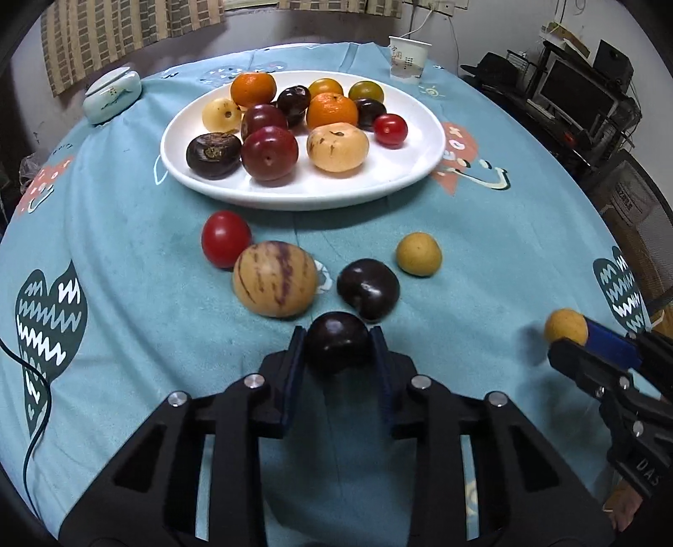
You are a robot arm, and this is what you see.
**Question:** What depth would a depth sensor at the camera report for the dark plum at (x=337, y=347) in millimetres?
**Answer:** 108 mm

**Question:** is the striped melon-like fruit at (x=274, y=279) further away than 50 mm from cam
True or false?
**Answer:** true

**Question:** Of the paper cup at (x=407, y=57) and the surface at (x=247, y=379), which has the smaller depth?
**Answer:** the surface at (x=247, y=379)

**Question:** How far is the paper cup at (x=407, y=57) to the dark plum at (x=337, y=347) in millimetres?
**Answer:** 435 mm

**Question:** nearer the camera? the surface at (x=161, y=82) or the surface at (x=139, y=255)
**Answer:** the surface at (x=139, y=255)

